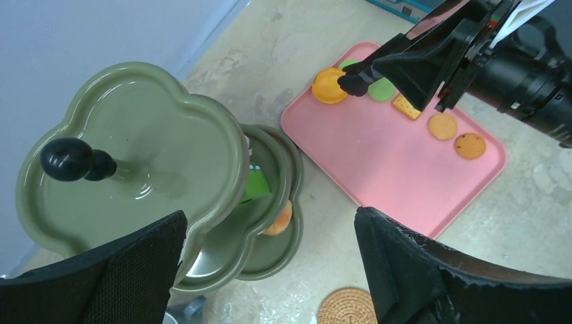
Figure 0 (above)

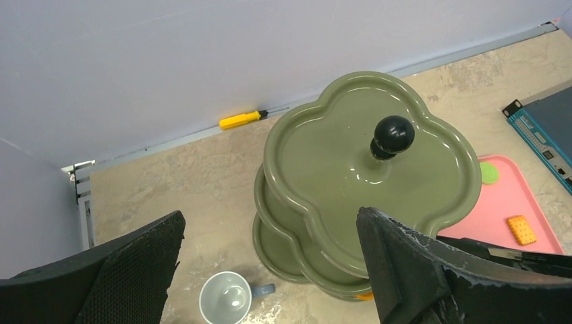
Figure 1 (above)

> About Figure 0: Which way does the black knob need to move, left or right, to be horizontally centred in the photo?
right
